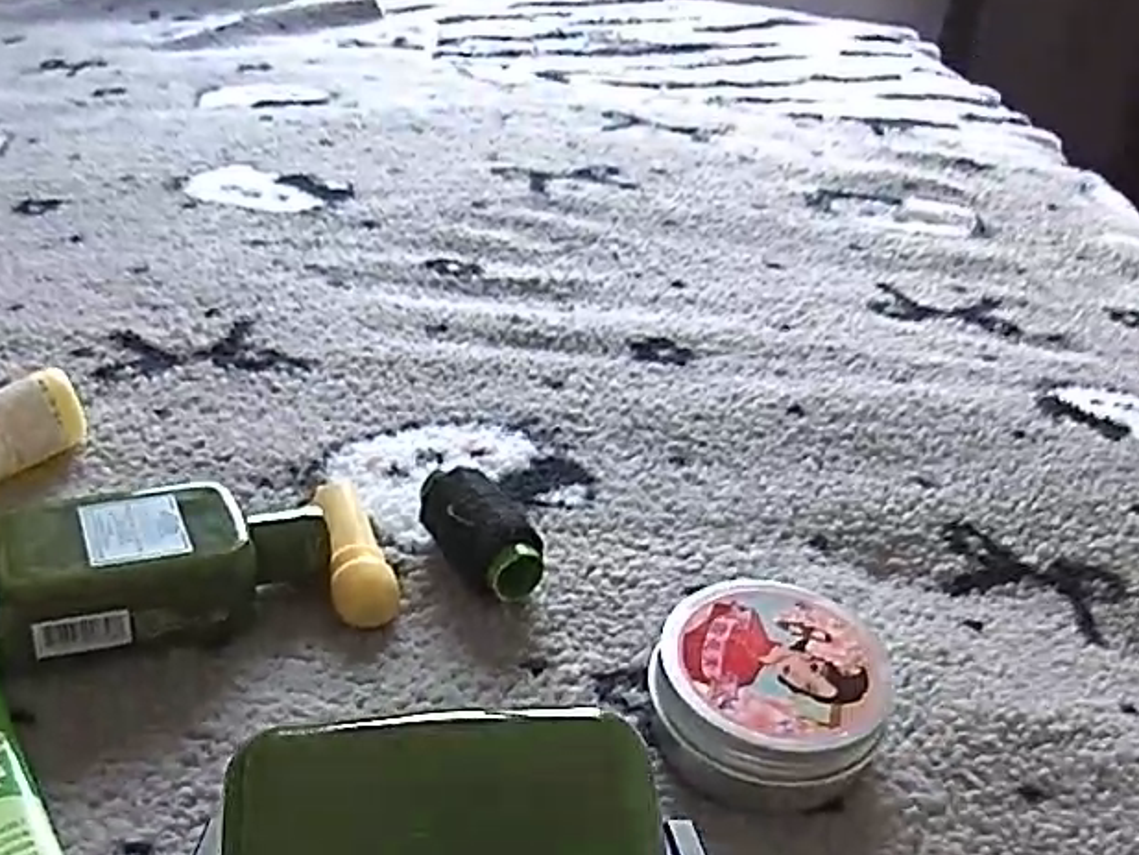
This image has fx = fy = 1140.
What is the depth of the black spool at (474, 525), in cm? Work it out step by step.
Physical span ≈ 5.1 cm
Opposite edges: (428, 479), (537, 588)
Apparent span = √((537 - 428)² + (588 - 479)²) = 154 px
Distance = focal length × physical span / apparent span = 1140 × 5.1 / 154 = 37.8 cm
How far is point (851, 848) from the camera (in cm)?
28.1
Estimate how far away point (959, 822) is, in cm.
28.9
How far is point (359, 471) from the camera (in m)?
0.405
